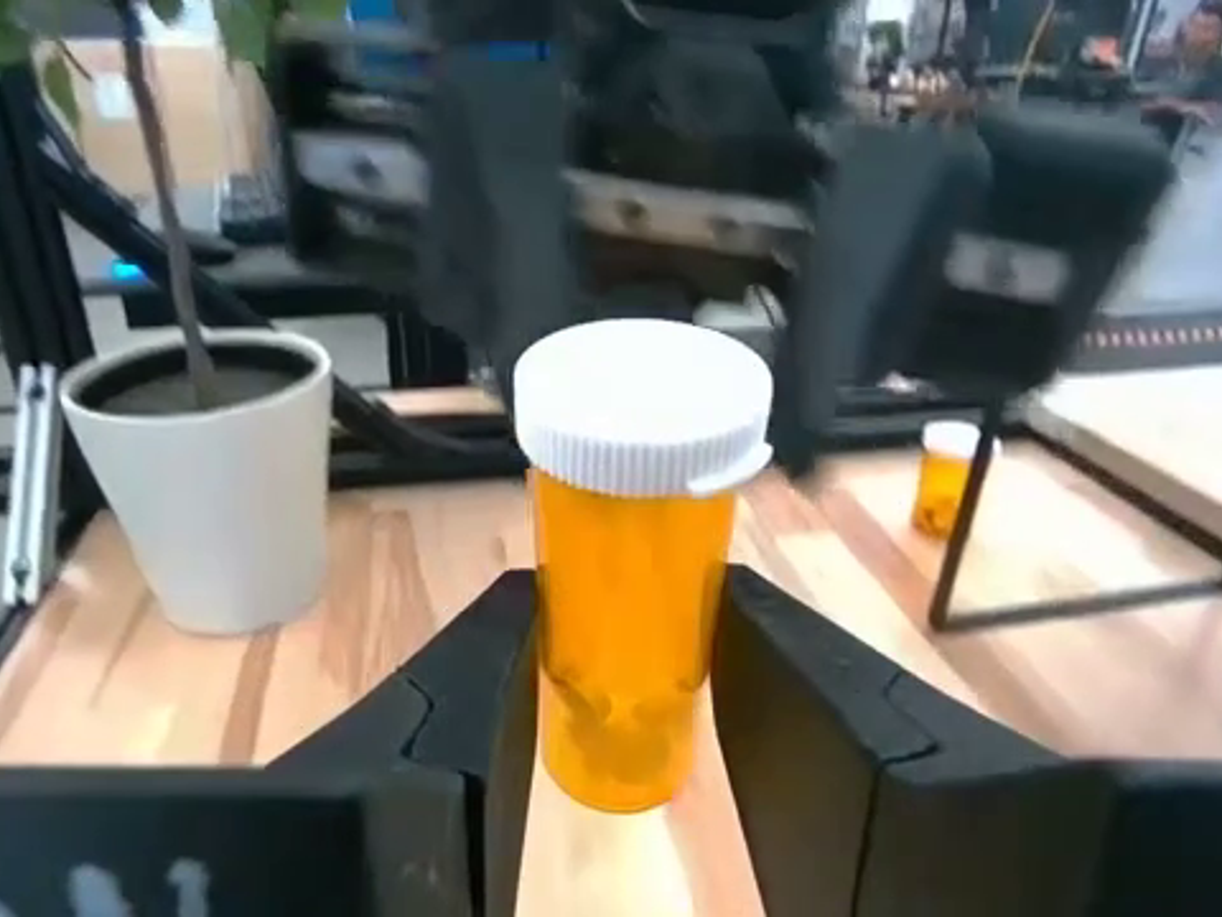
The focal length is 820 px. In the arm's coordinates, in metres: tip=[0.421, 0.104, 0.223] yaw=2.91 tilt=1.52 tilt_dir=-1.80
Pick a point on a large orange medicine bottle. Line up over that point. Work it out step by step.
Large orange medicine bottle: at (637, 599)
Spot straight below the gripper: (615, 599)
Offset right in the image ≈ 0.001 m
Offset up in the image ≈ -0.016 m
Image right, in the arm's axes = (cos(yaw), sin(yaw)) = (cos(2.91), sin(2.91)) = (-0.973, 0.230)
Image up, in the arm's axes = (-sin(yaw), cos(yaw)) = (-0.230, -0.973)
Move = offset right × image right + offset up × image up = 0.001 × (-0.973, 0.230) + (-0.016) × (-0.230, -0.973) = (0.003, 0.016) m
Target = tip + move = (0.421, 0.104) + (0.003, 0.016) = (0.424, 0.120) m
Distance to move = √(0.003² + 0.016²) = 0.016 m
Lined up to begin with (within 0.02 m)? 0.016 < 0.02, so yes
